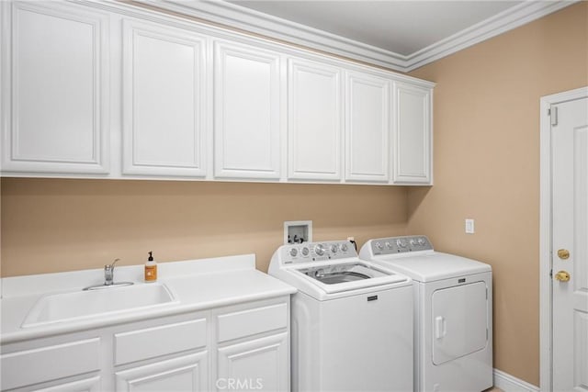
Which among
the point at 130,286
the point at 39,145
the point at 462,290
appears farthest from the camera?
the point at 462,290

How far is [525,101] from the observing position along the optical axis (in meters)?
2.32

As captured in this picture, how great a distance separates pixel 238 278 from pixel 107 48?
4.87 feet

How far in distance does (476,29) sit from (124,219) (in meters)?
2.85

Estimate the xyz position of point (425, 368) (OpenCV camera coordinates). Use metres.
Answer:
(0.85, 1.12, 2.16)

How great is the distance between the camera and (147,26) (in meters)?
1.81

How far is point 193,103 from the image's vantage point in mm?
1920

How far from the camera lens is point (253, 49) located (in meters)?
2.09

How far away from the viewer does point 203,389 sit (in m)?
1.69

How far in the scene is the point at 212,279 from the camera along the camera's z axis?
6.95 feet

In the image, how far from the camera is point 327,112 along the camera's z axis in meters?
2.37

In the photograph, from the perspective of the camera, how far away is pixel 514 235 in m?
2.39

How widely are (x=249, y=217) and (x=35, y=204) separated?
1264mm

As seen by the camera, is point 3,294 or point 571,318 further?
point 571,318

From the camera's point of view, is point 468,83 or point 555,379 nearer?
point 555,379

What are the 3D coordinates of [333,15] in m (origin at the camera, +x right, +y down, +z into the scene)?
(0.28, -1.31, 2.42)

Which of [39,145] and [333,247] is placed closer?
[39,145]

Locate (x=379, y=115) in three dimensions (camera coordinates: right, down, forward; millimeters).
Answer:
(669, -630, 2602)

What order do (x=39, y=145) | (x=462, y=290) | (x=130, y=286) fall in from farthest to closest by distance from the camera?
(x=462, y=290), (x=130, y=286), (x=39, y=145)

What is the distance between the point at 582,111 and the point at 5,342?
3151mm

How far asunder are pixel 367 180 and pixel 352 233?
0.59 m

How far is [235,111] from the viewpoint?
2.04 meters

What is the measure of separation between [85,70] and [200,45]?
0.62 m
